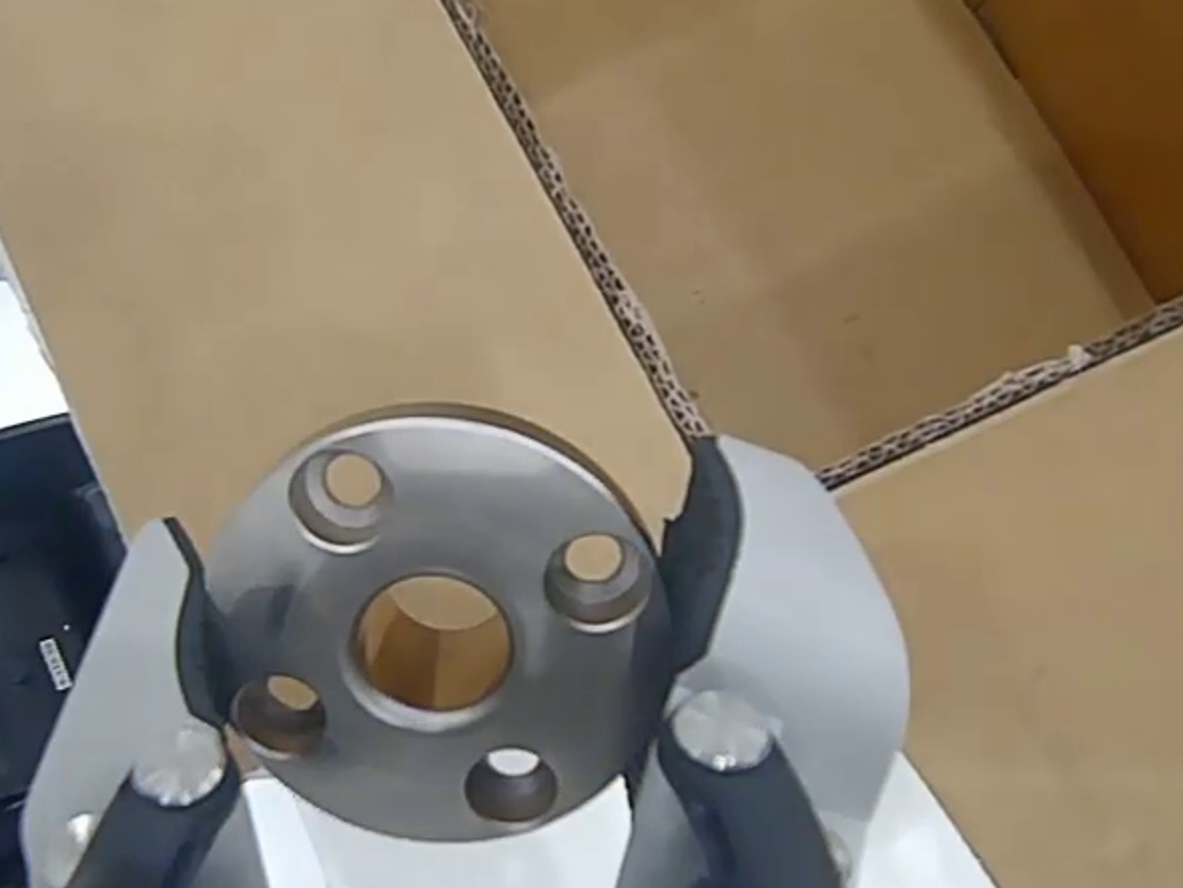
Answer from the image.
Q: Would taping a card over the left half of the image leave the box located at [1013, 17] mostly uncovered?
A) yes
B) no
A: A
Q: Between saying the box located at [1013, 17] is on the photo's right and saying it is on the photo's left, which is accurate, the second or the first?
A) the first
B) the second
A: A
